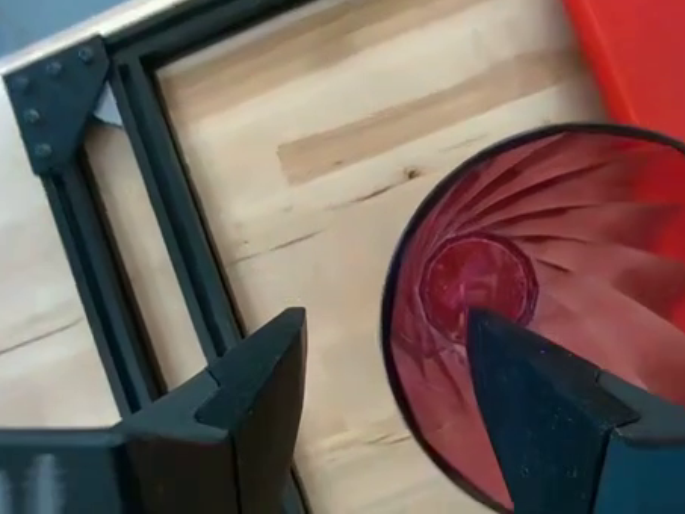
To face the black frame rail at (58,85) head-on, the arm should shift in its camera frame up.
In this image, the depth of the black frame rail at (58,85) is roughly 11 inches.
